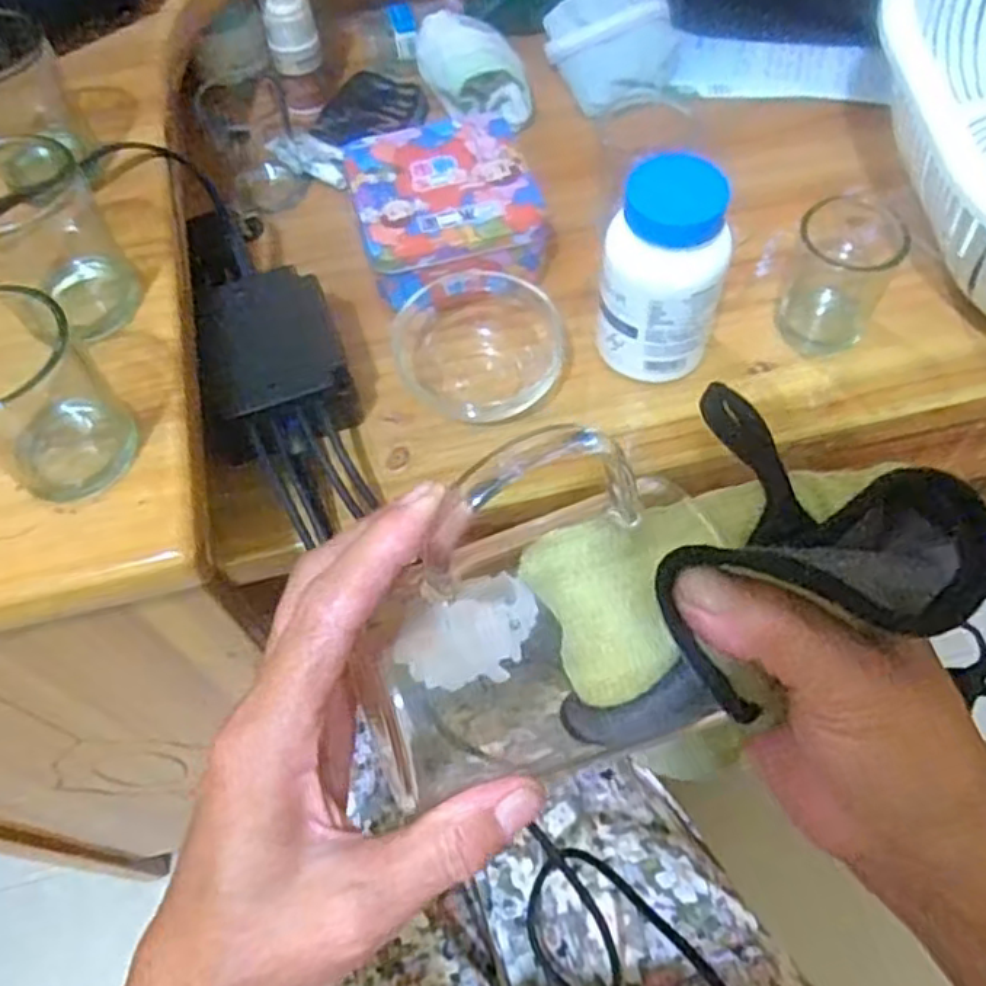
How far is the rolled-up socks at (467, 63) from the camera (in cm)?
55.7
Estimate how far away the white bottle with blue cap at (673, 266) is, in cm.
42.3
